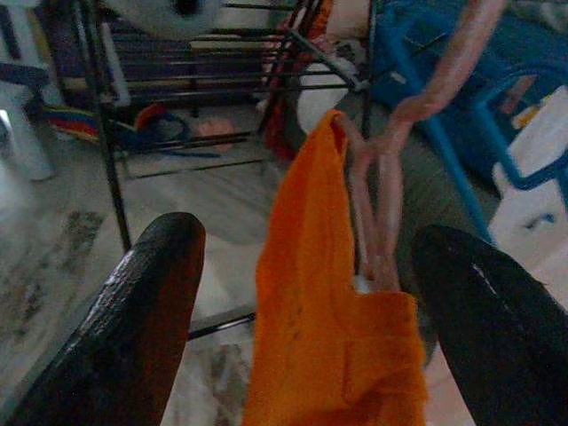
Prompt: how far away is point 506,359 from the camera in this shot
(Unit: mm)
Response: Around 64 mm.

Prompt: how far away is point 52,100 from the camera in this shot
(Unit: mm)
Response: I'd estimate 1035 mm.

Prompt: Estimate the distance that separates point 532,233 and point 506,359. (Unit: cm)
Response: Around 42 cm, point to point.

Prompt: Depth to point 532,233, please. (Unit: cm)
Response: 41 cm, roughly.

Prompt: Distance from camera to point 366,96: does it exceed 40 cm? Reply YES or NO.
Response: YES.

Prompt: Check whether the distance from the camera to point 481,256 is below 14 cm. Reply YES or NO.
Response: YES.

